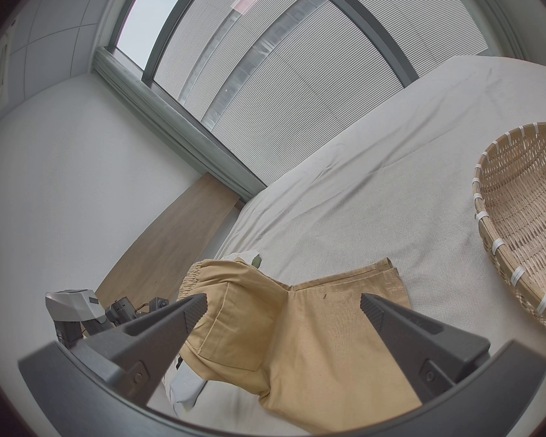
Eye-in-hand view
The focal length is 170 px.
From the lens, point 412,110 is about 42.0 centimetres away.
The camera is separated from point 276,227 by 66.5 centimetres.
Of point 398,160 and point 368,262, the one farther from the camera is point 398,160.
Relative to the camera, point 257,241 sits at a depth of 72.5 centimetres.
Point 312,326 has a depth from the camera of 24.8 centimetres.
